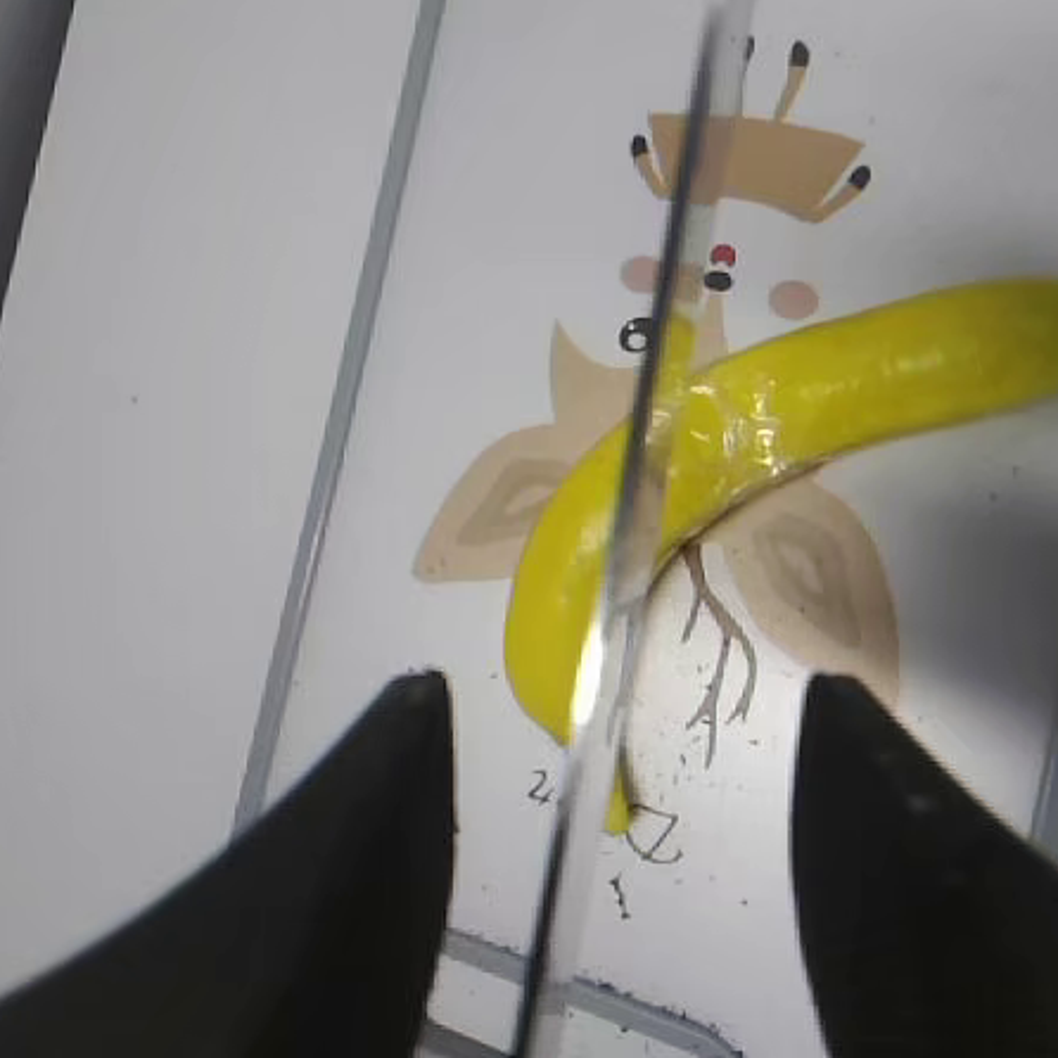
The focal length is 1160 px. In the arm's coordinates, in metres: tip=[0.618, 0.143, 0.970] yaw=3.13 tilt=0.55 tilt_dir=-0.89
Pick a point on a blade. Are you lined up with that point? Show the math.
Blade: at (608, 660)
Going straight down, the gripper lands at: (887, 625)
Offset right in the image ~ -0.068 m
Offset up in the image ~ -0.011 m
Image right, in the arm's axes = (cos(yaw), sin(yaw)) = (cos(3.13), sin(3.13)) = (-1.000, 0.012)
Image up, in the arm's axes = (-sin(yaw), cos(yaw)) = (-0.012, -1.000)
Move = offset right * image right + offset up * image up = -0.068 * (-1.000, 0.012) + (-0.011) * (-0.012, -1.000) = (0.068, 0.010) m
New position = tip + move = (0.618, 0.143) + (0.068, 0.010) = (0.686, 0.153) m
Length of the move = sqrt(0.068**2 + 0.010**2) = 0.069 m
Lined up (within 0.02 m)? 0.069 >= 0.02, so no
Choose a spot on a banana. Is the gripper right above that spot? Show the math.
Banana: at (966, 352)
Going straight down, the gripper lands at: (887, 625)
Offset right in the image ~ 0.022 m
Offset up in the image ~ 0.066 m
Image right, in the arm's axes = (cos(yaw), sin(yaw)) = (cos(3.13), sin(3.13)) = (-1.000, 0.012)
Image up, in the arm's axes = (-sin(yaw), cos(yaw)) = (-0.012, -1.000)
Move = offset right * image right + offset up * image up = 0.022 * (-1.000, 0.012) + 0.066 * (-0.012, -1.000) = (-0.023, -0.066) m
New position = tip + move = (0.618, 0.143) + (-0.023, -0.066) = (0.595, 0.077) m
Length of the move = sqrt((-0.023)**2 + (-0.066)**2) = 0.070 m
Lined up (within 0.02 m)? 0.070 >= 0.02, so no
